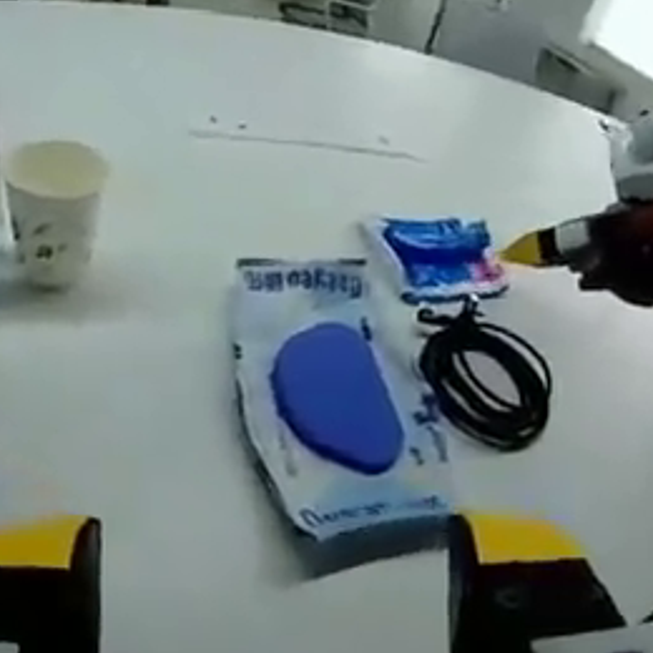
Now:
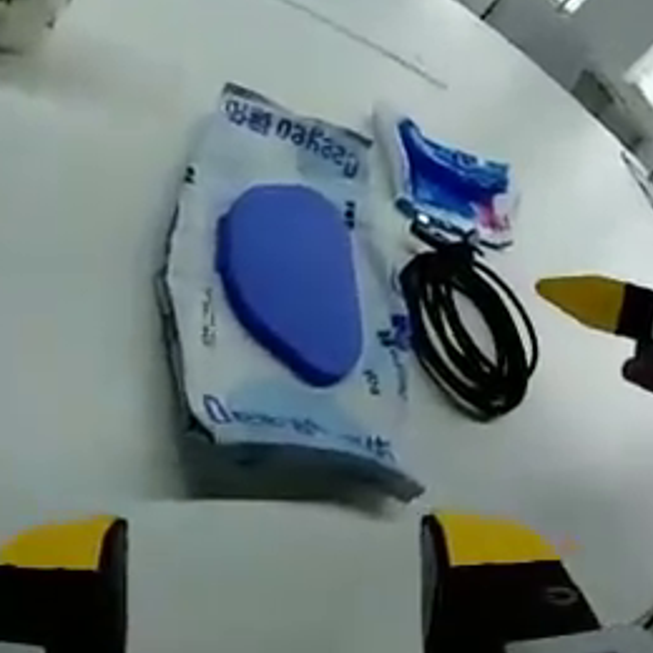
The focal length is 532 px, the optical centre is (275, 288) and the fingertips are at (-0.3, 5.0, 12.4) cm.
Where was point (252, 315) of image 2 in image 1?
[315, 440]
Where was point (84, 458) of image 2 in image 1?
[225, 582]
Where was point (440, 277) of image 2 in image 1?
[453, 347]
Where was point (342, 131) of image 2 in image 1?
[340, 262]
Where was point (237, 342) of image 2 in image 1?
[311, 464]
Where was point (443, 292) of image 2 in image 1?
[457, 359]
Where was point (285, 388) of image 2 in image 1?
[354, 484]
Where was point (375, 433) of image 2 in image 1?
[429, 493]
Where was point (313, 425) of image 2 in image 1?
[380, 505]
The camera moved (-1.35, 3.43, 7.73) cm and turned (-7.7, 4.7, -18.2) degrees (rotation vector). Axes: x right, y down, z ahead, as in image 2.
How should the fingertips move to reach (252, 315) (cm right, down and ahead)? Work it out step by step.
Match in image 1: (315, 440)
Lens distortion: too large to triangulate
Estimated depth: about 21.8 cm
Right of the camera = (x - centre x) * depth / focal length = (252 - 275) * 21.8 / 532 = -0.9 cm
Down from the camera = (y - centre y) * depth / focal length = (315 - 288) * 21.8 / 532 = 1.1 cm
Offset = (right, down, depth) - fingertips = (-0.9, 1.1, 21.8) - (-0.3, 5.0, 12.4) = (-0.6, -3.9, 9.4) cm
Would the fingertips close on that exact spot? no
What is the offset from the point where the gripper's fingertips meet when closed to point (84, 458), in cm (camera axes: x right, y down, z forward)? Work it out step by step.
Match in image 1: (225, 582)
Lens distortion: too large to triangulate
Estimated depth: about 16.1 cm
Right of the camera: about -6.3 cm
Down from the camera: about 5.6 cm
Offset = (right, down, depth) - fingertips = (-6.3, 5.6, 16.1) - (-0.3, 5.0, 12.4) = (-6.0, 0.6, 3.7) cm
Would the fingertips close on that exact spot? no
